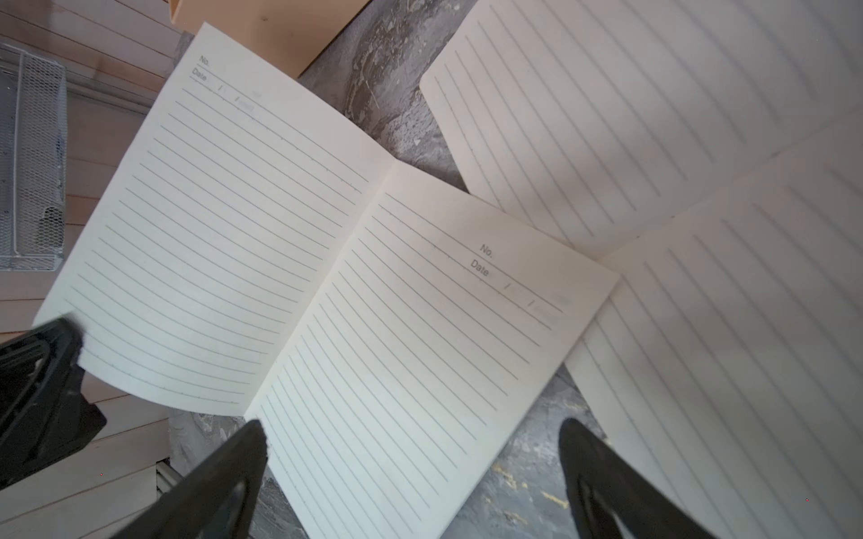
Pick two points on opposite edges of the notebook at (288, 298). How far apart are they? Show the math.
True size: about 25.4 cm
Edges: (107, 187), (511, 435)
Size in pixels = sqrt((511 - 107)^2 + (435 - 187)^2) = 474 px
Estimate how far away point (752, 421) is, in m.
0.10
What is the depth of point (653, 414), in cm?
11.6
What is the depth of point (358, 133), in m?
0.20
